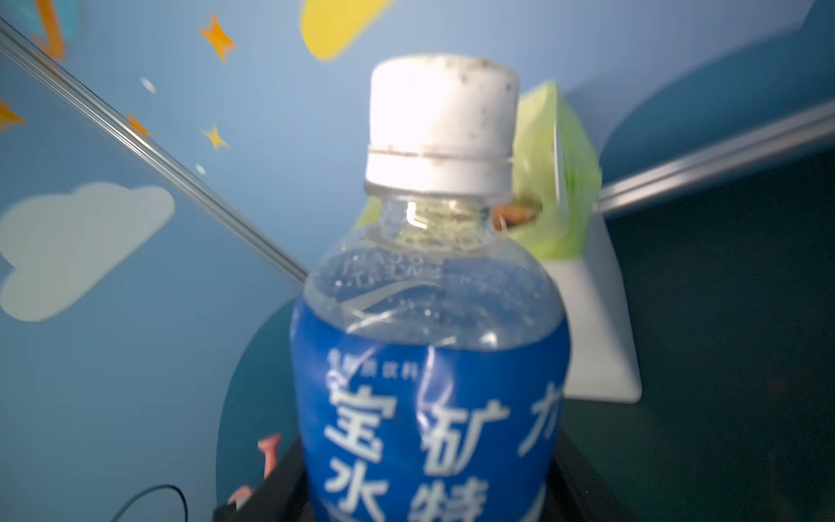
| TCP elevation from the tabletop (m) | 0.379 |
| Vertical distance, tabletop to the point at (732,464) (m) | 0.000 |
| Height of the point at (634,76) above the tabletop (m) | 0.224 |
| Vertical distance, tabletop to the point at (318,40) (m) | 0.510 |
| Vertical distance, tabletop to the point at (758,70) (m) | 0.154 |
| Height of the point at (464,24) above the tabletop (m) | 0.402 |
